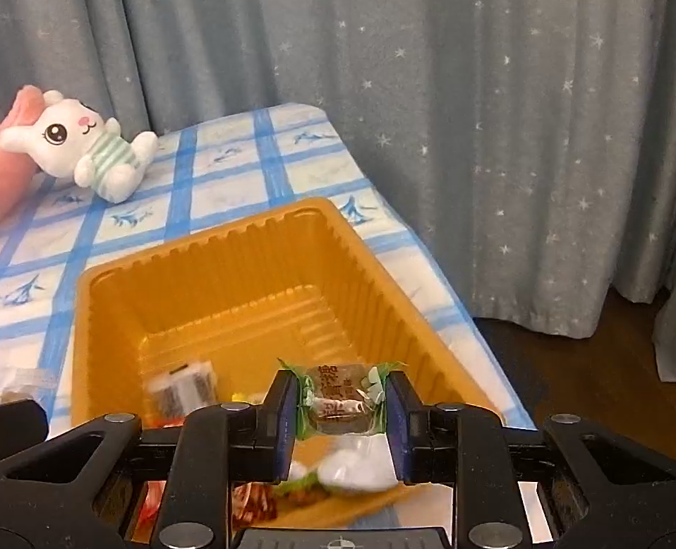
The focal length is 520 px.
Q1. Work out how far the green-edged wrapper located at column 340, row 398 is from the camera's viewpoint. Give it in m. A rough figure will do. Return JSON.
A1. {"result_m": 0.13}

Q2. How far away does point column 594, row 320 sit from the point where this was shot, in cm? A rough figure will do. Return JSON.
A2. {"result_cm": 124}

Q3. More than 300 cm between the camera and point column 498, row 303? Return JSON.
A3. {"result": false}

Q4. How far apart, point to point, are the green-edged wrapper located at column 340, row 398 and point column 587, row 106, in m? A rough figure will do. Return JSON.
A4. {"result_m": 1.02}

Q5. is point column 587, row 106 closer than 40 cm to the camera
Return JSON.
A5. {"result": false}

